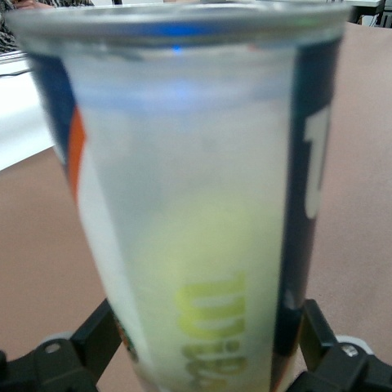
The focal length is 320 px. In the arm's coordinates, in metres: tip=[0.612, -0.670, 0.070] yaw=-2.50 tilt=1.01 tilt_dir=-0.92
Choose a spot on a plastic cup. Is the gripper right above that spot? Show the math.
Plastic cup: pixel (201, 254)
Spot straight below the gripper: (219, 379)
Gap right in the picture ≈ 0.004 m
Gap up in the picture ≈ -0.034 m, after correcting for the viewing angle (in raw pixels, the point is above the landing spot)
Picture right, in the arm's axes = (cos(yaw), sin(yaw)) = (cos(-2.50), sin(-2.50)) = (-0.801, -0.598)
Picture up, in the arm's axes = (-sin(yaw), cos(yaw)) = (0.598, -0.801)
Move = gap right × picture right + gap up × picture up = 0.004 × (-0.801, -0.598) + (-0.034) × (0.598, -0.801) = (-0.024, 0.025) m
Goal = tip + move = (0.612, -0.670) + (-0.024, 0.025) = (0.588, -0.645) m
Distance to move = √((-0.024)² + 0.025²) = 0.035 m
Lined up (within 0.02 m)? 0.035 ≥ 0.02, so no
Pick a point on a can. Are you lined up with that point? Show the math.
Can: pixel (196, 204)
Spot straight below the gripper: (219, 379)
Gap right in the picture ≈ 0.005 m, after correcting for the viewing angle (in raw pixels, the point is left of the landing spot)
Gap up in the picture ≈ -0.032 m, after correcting for the viewing angle (in raw pixels, the point is above the landing spot)
Picture right, in the arm's axes = (cos(yaw), sin(yaw)) = (cos(-2.50), sin(-2.50)) = (-0.801, -0.598)
Picture up, in the arm's axes = (-sin(yaw), cos(yaw)) = (0.598, -0.801)
Move = gap right × picture right + gap up × picture up = 0.005 × (-0.801, -0.598) + (-0.032) × (0.598, -0.801) = (-0.023, 0.023) m
Goal = tip + move = (0.612, -0.670) + (-0.023, 0.023) = (0.589, -0.647) m
Distance to move = √((-0.023)² + 0.023²) = 0.033 m
Lined up (within 0.02 m)? 0.033 ≥ 0.02, so no
